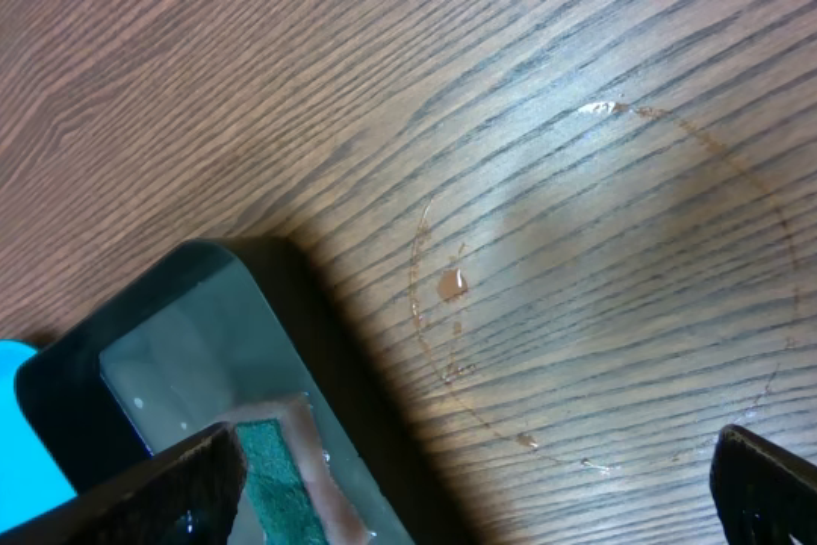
Q1. side-to-side offset of the coarse green sponge from fingertips
In centimetres, please. Return JSON. Positive means left.
A1. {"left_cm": 10.0}

Q2. fingertips to the coarse green sponge, forward component along the approach axis only? In centimetres, please. Return JSON.
A2. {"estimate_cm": 10.2}

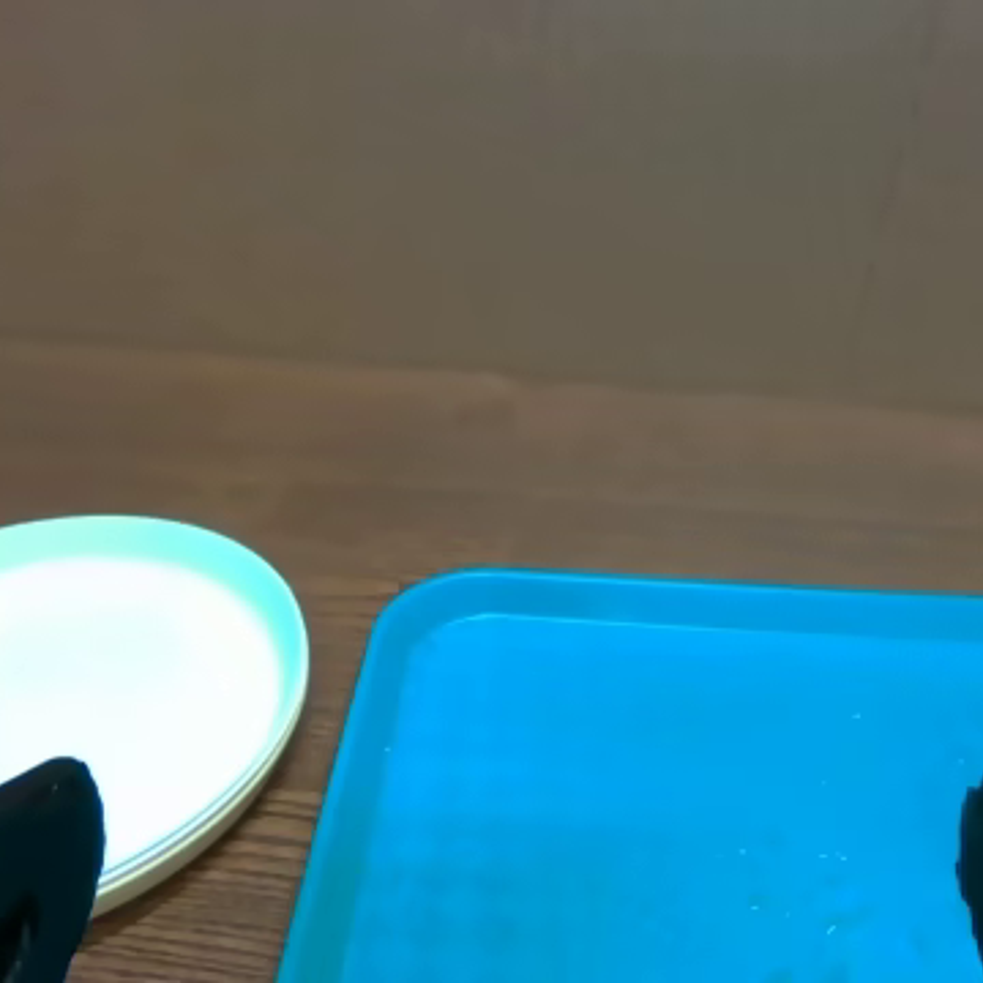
Q3. side-to-side offset of the plate at (88, 637) from fingertips
In centimetres, please. Return JSON. Use signs: + is left.
A3. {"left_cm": 17.9}

Q4. fingertips to the tray at (659, 763), forward component along the approach axis only? In centimetres, please. Return JSON.
A4. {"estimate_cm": 16.8}

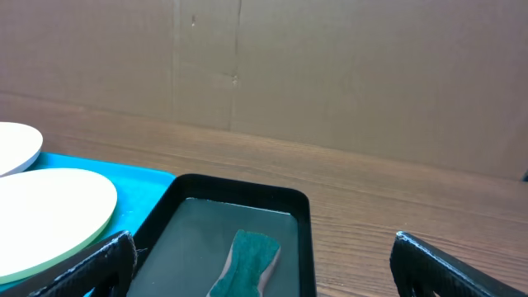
Q5. side-to-side offset of the blue tray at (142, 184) from fingertips
In centimetres, please. Return JSON. Use signs: + is left.
A5. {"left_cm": 18.7}

Q6. fingertips to the blue tray, forward component along the approach axis only? In centimetres, please. Return JSON.
A6. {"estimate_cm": 28.1}

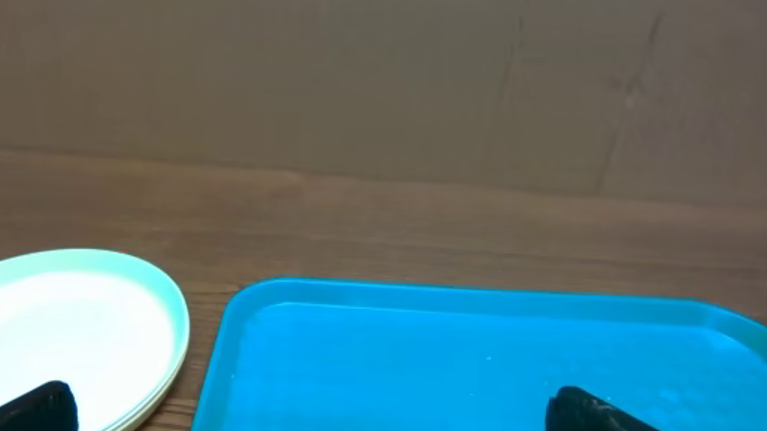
Q7. side-to-side offset of the plate at (69, 315) from fingertips
In centimetres, please. Return JSON. Use signs: + is left.
A7. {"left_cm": 17.9}

Q8. fingertips to the tray at (381, 384), forward component along the approach axis only? In centimetres, please. Return JSON.
A8. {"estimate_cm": 16.8}

